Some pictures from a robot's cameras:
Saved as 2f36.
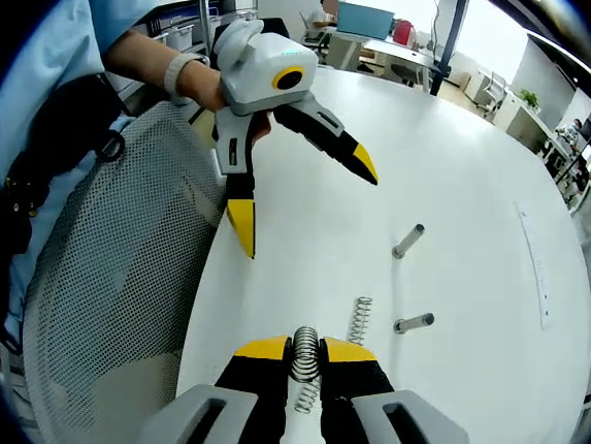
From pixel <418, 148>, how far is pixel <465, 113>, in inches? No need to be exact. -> 18
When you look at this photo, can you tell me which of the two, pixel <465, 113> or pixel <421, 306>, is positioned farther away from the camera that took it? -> pixel <465, 113>
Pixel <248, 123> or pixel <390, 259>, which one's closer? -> pixel <248, 123>
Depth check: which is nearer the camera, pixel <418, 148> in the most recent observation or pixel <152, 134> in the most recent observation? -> pixel <152, 134> in the most recent observation
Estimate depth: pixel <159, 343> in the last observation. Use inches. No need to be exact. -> 8
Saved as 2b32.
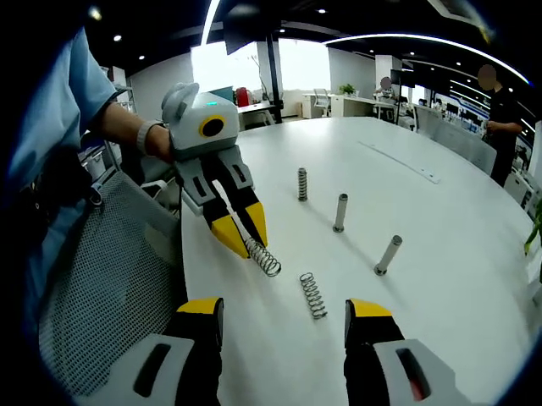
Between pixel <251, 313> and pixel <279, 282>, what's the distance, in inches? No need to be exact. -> 2
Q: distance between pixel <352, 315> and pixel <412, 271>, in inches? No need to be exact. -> 7
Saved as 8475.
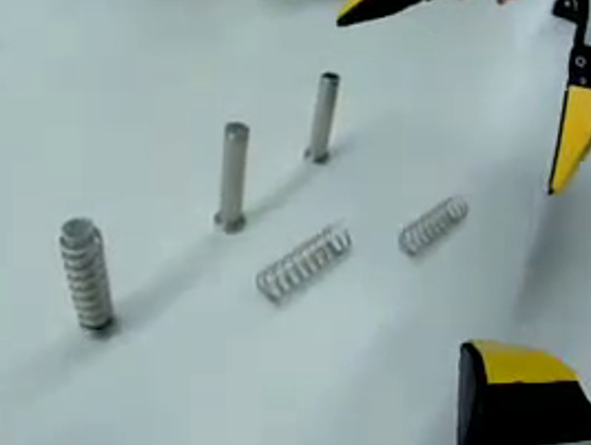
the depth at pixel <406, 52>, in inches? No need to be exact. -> 20
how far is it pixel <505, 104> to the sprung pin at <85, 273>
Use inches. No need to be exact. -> 17
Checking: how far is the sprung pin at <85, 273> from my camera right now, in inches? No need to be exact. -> 6
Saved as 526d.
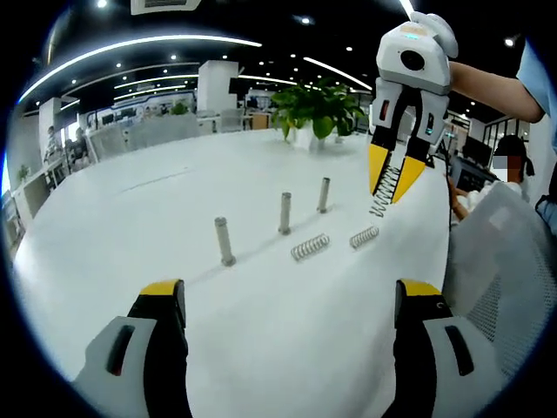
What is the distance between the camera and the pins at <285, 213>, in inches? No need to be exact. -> 9
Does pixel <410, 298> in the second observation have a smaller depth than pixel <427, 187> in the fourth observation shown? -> yep
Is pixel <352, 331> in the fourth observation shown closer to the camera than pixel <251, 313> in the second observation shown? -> yep
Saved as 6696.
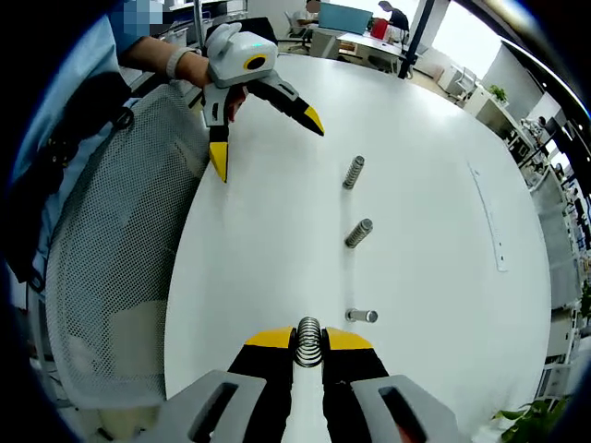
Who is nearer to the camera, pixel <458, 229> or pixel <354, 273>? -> pixel <354, 273>
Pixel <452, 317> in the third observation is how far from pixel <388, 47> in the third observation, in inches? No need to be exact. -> 15
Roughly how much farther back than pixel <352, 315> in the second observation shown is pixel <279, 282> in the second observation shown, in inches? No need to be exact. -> 5
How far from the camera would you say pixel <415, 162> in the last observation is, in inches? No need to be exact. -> 13
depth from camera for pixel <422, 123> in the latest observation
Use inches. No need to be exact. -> 15
